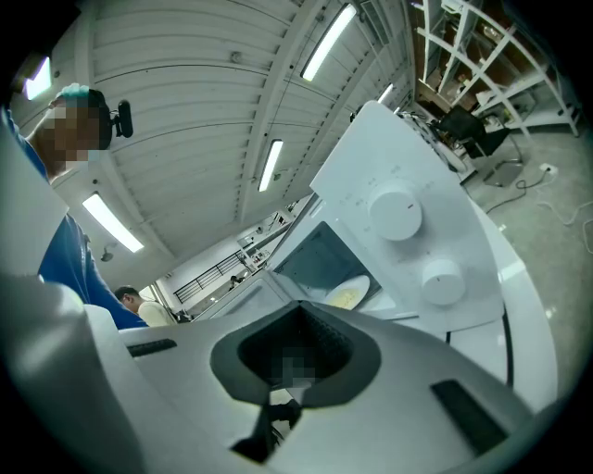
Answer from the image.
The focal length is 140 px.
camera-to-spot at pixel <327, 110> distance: 95.7 in
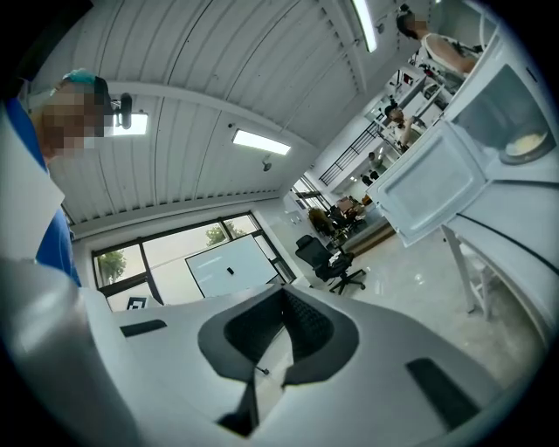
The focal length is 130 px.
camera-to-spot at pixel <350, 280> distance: 64.3 in
